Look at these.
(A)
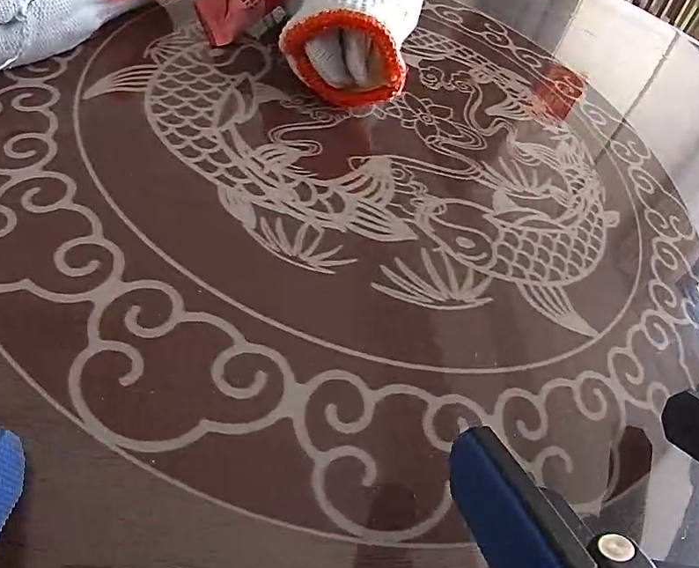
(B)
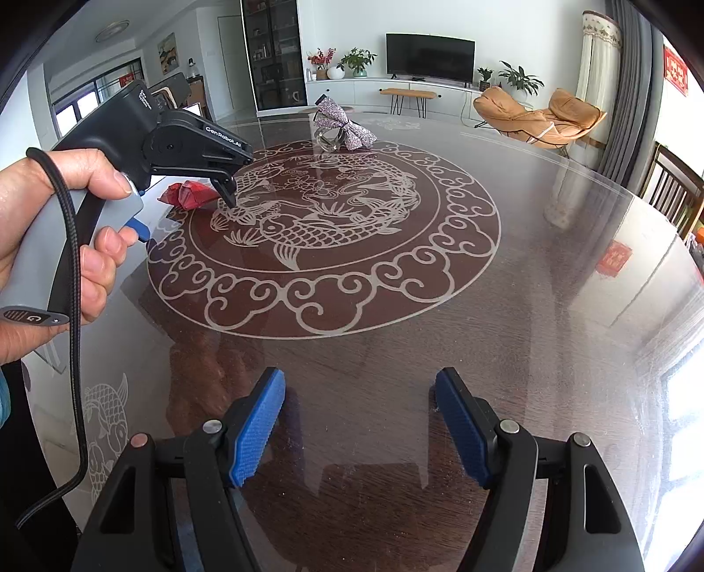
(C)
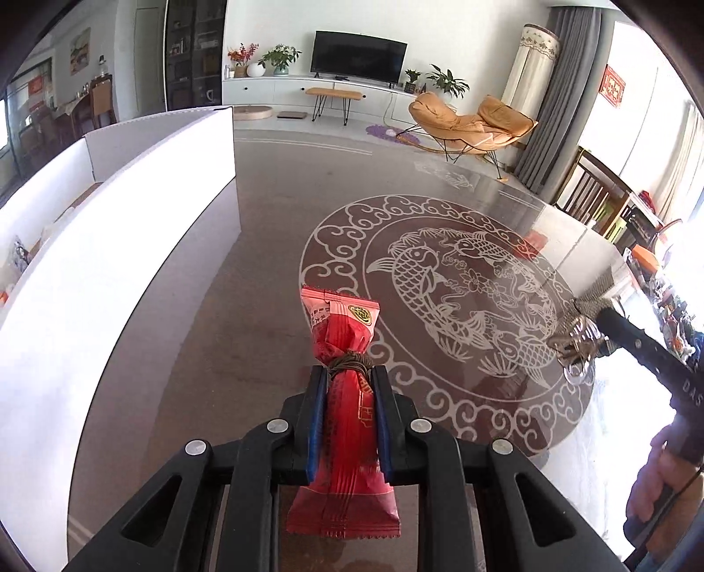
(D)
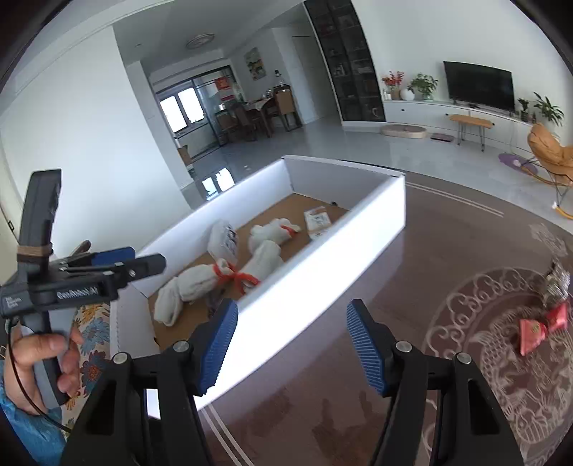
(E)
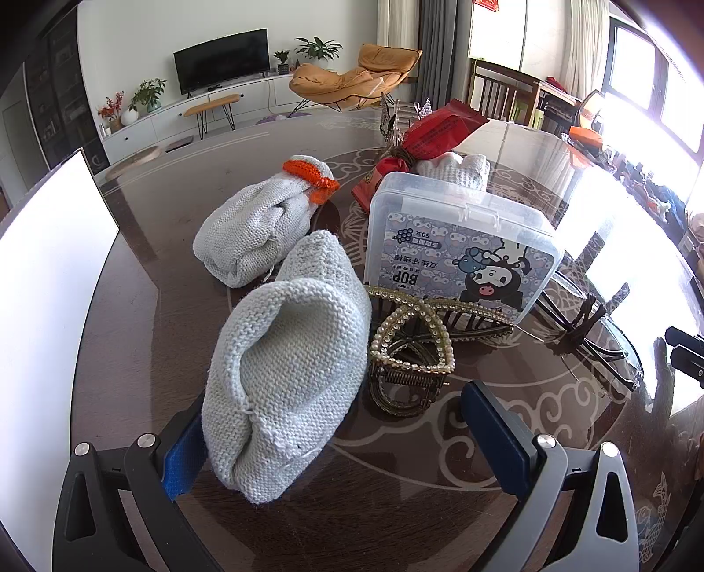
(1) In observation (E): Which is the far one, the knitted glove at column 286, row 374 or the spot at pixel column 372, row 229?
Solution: The spot at pixel column 372, row 229
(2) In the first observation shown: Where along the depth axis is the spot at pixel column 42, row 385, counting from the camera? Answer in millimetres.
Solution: 113 mm
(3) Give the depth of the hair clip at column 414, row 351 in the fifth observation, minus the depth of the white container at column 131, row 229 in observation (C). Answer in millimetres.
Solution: -29 mm
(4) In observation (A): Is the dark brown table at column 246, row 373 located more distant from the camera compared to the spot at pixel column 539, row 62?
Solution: No
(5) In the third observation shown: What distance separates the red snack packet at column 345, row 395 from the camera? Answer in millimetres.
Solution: 105 mm
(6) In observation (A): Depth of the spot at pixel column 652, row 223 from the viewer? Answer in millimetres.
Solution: 242 mm
